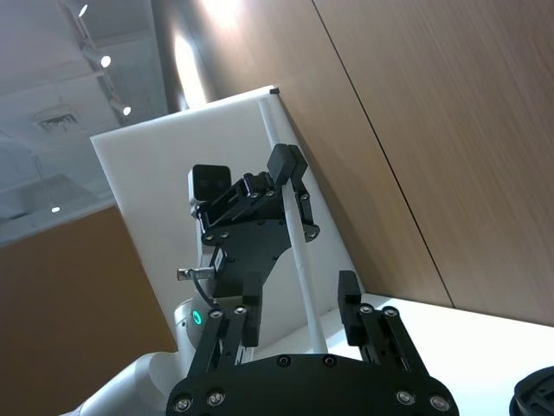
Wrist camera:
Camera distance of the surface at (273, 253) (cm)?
Around 25.5cm
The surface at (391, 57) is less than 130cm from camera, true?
Yes
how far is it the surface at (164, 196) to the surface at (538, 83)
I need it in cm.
Around 76.3cm
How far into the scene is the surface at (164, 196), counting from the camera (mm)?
Around 859mm
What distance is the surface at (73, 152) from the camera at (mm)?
Around 3506mm
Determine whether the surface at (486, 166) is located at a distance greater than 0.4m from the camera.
Yes
